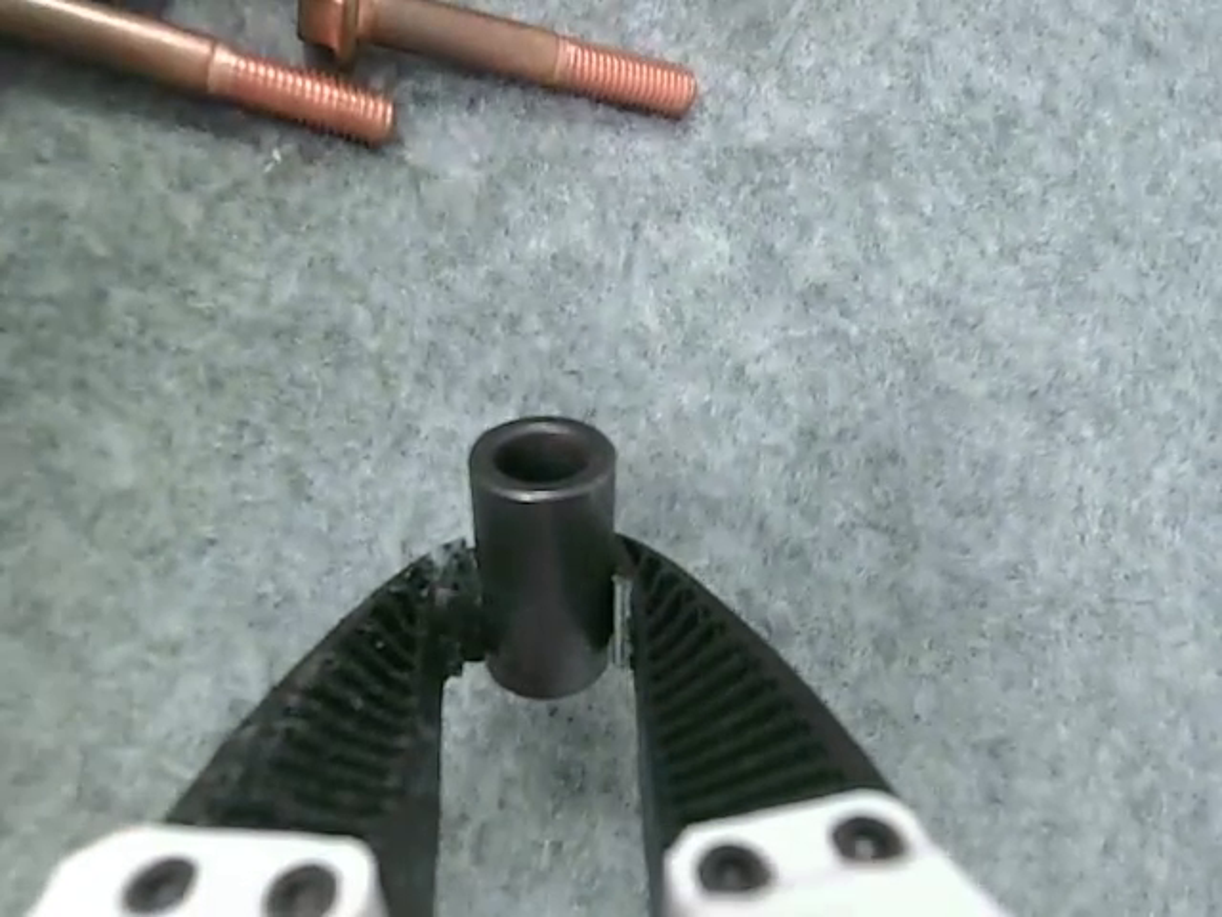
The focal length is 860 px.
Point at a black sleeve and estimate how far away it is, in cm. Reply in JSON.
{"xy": [543, 545], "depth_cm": 11.3}
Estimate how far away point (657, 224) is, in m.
0.172
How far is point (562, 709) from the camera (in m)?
0.156
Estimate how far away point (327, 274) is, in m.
0.151
